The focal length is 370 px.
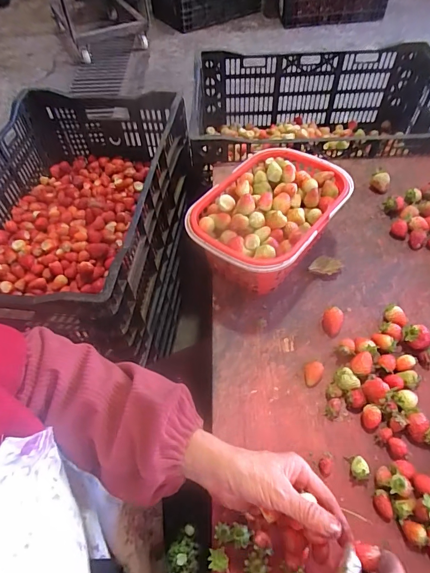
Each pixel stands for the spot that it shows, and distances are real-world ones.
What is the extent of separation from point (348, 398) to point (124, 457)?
26.5cm

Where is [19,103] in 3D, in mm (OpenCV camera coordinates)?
(-444, -415, 843)

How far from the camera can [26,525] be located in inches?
10.40

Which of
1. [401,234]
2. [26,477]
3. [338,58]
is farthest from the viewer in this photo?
[338,58]

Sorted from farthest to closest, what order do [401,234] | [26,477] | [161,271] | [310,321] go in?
[161,271] > [401,234] > [310,321] > [26,477]

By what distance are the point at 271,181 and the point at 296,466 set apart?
39.7 cm

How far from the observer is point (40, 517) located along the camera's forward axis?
10.97 inches

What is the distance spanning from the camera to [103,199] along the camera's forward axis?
2.738 feet

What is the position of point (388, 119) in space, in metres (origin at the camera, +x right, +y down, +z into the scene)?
(0.469, -0.451, 1.003)

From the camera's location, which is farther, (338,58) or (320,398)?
(338,58)

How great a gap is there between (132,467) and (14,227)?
2.151 feet

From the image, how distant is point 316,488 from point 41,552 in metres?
0.23

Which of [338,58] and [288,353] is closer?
[288,353]

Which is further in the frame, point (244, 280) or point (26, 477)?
point (244, 280)

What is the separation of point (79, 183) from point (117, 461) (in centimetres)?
72.2

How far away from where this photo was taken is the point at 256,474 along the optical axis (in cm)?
31.9

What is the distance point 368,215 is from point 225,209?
0.885 feet

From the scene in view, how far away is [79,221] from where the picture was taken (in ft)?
2.57

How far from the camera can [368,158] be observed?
73.2cm

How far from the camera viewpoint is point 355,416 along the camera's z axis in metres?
0.44

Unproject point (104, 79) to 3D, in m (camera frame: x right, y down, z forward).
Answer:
(-0.504, -0.949, 1.702)

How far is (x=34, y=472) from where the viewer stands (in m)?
0.29

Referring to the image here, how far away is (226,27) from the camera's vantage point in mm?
2036
